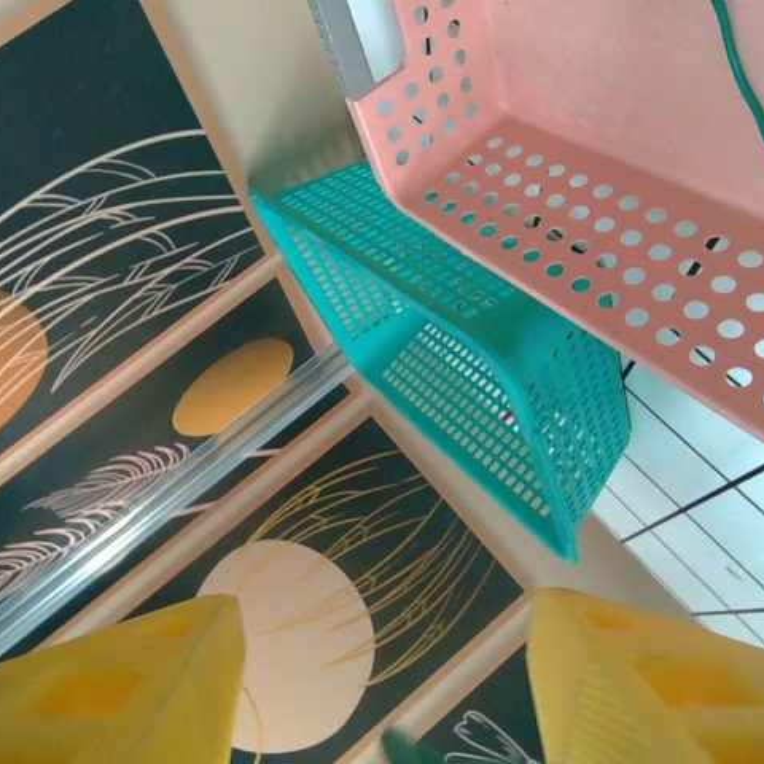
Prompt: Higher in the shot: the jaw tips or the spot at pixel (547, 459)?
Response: the spot at pixel (547, 459)

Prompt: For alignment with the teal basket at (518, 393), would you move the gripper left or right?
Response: right

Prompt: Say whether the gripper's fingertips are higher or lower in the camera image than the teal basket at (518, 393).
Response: lower

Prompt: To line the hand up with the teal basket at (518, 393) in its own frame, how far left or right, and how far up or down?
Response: right 7 centimetres / down 8 centimetres

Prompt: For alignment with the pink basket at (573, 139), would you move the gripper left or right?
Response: right

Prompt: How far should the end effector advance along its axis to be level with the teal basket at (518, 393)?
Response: approximately 22 centimetres

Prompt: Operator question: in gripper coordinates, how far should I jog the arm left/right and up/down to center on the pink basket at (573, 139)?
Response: right 10 centimetres / up 4 centimetres

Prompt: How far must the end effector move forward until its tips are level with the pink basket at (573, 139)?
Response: approximately 27 centimetres

